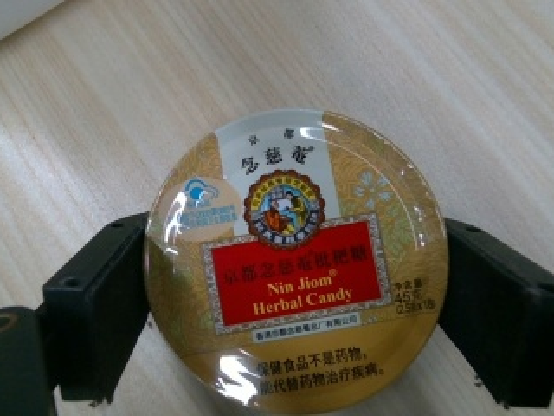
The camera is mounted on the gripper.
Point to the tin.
<296, 260>
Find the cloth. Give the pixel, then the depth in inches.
no cloth in this image
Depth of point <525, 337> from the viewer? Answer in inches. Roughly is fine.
about 3 in
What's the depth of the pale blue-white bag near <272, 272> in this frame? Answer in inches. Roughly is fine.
not found
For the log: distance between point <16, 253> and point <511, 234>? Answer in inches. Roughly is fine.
about 6 in
